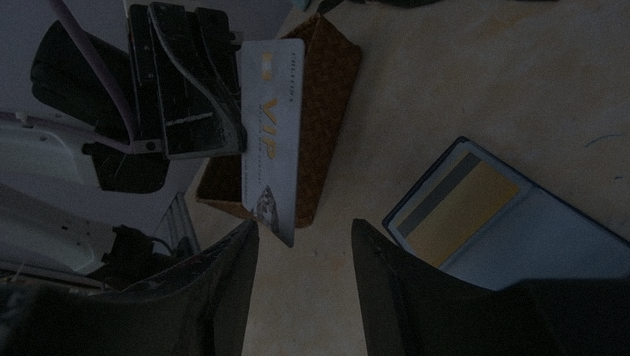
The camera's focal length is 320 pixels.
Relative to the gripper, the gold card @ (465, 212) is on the right.
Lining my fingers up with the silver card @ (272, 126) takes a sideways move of 1.5 centimetres left.
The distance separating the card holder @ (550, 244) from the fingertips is 14.9 centimetres.
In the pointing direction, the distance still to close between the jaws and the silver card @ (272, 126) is 2.7 centimetres.
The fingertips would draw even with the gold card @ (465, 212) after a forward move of 5.3 centimetres.
